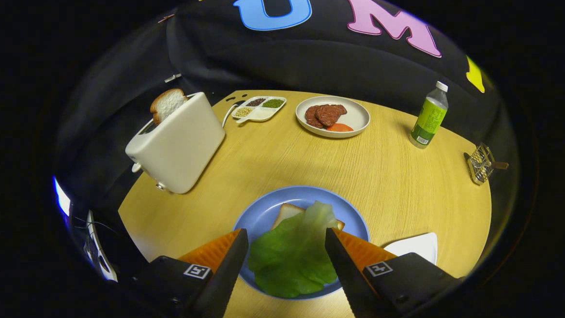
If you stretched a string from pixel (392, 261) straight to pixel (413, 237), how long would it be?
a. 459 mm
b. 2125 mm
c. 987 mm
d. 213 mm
d
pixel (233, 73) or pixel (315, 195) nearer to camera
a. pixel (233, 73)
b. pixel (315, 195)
b
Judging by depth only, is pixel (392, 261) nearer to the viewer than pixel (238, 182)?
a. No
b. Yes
b
